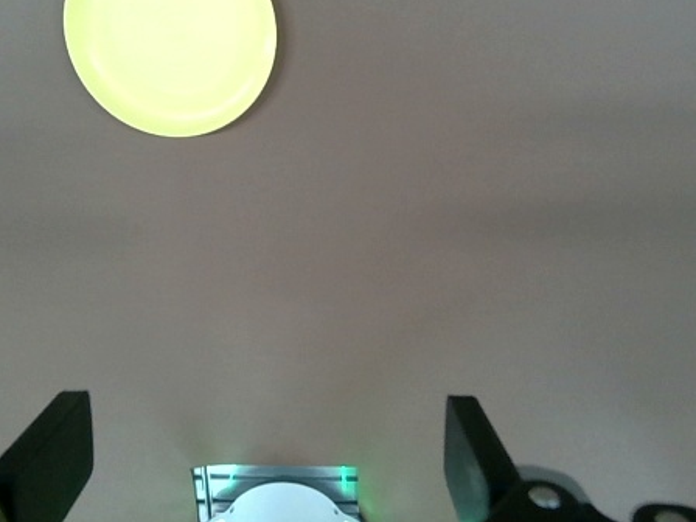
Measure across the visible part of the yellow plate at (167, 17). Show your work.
Real size ~ 18.6 cm
Opposite edges: (64, 27), (275, 27)
Size in the image = 275 - 64 = 211 px
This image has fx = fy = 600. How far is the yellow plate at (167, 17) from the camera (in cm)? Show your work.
Depth = focal length * real size / size in the image = 600 * 18.6 / 211 = 52.9 cm
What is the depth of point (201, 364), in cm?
65.8
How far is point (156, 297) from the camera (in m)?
0.63
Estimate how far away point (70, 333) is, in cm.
64.9
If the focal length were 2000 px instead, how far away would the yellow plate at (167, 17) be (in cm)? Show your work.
Depth = focal length * real size / size in the image = 2000 * 18.6 / 211 = 176.3 cm
